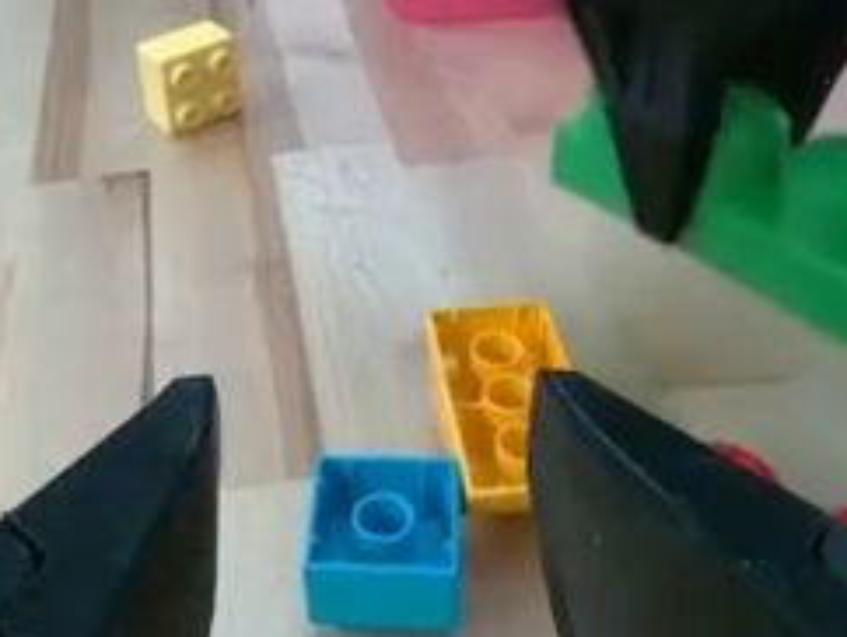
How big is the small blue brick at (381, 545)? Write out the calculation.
Physical size ~ 3.6 cm
Endpoints: (381, 456), (381, 628)
Size in the image = 628 - 456 = 172 px
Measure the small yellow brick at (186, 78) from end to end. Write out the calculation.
Physical size ~ 3.7 cm
Endpoints: (144, 93), (237, 62)
Size in the image = sqrt((237 - 144)**2 + (93 - 62)**2) = 98 px
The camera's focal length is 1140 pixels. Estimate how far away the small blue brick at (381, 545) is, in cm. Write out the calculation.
Distance = focal length * physical size / size in the image = 1140 * 3.6 / 172 = 23.9 cm
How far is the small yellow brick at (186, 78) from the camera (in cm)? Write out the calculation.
Distance = focal length * physical size / size in the image = 1140 * 3.7 / 98 = 43.0 cm
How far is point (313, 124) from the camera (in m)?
0.42
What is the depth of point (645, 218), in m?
0.29
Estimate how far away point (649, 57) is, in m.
0.27
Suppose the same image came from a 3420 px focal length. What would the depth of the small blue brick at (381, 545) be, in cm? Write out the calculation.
Distance = focal length * physical size / size in the image = 3420 * 3.6 / 172 = 71.6 cm
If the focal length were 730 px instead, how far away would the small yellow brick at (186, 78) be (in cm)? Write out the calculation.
Distance = focal length * physical size / size in the image = 730 * 3.7 / 98 = 27.6 cm
